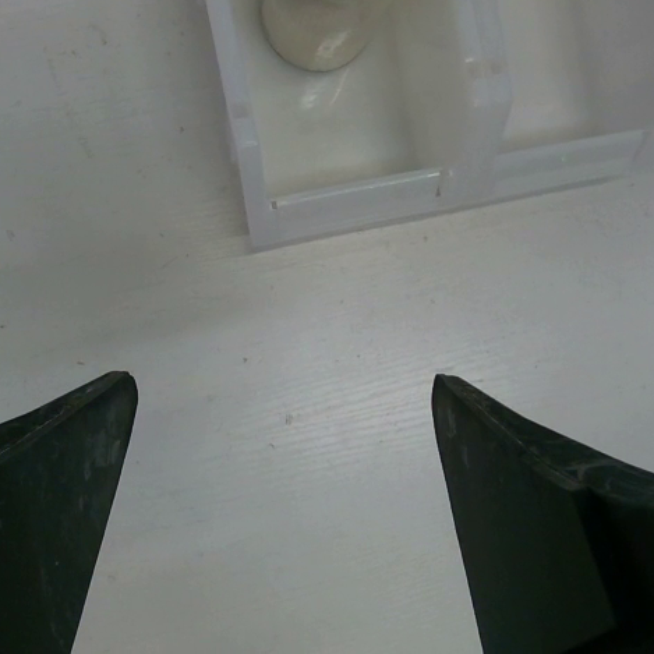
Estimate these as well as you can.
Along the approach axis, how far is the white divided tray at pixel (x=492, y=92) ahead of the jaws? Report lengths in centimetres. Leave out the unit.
16.4

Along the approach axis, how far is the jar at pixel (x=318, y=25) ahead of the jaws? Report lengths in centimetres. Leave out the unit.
19.6

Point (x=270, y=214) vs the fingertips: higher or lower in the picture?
higher

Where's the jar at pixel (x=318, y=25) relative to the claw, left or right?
right

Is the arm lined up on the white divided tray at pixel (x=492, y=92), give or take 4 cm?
no

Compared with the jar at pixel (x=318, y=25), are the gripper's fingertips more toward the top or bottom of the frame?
bottom

